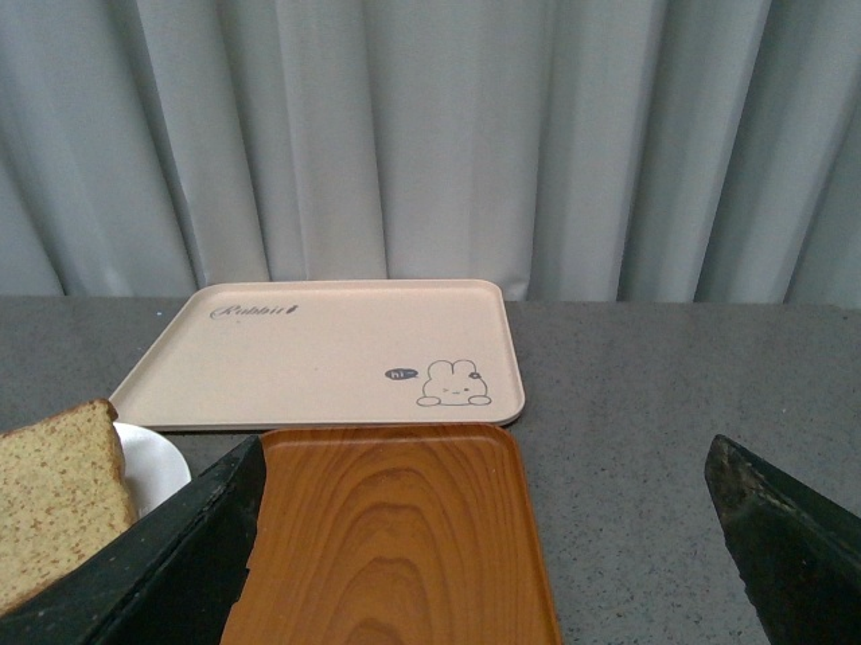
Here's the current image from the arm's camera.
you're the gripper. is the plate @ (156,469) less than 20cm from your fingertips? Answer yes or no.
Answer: no
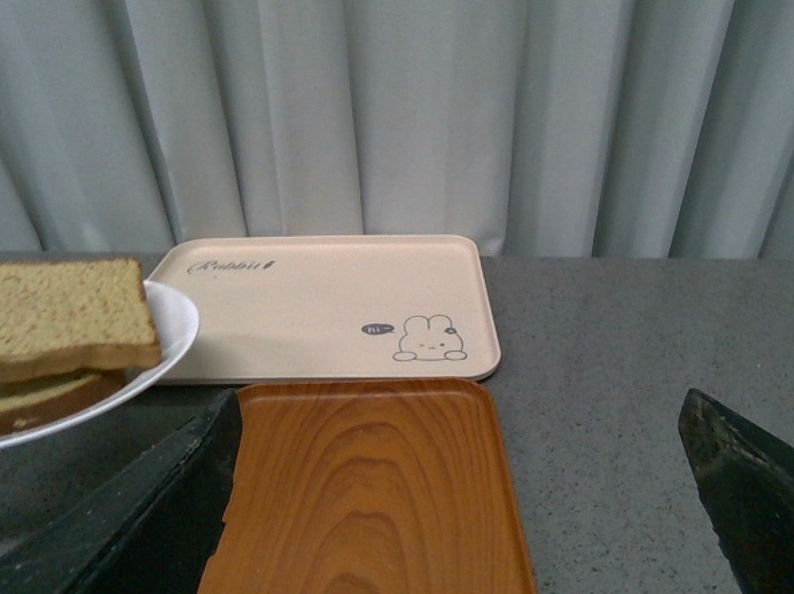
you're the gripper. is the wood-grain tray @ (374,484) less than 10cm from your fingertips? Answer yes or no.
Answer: no
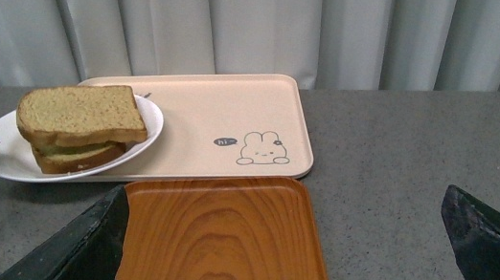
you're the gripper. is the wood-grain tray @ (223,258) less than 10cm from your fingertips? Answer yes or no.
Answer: no
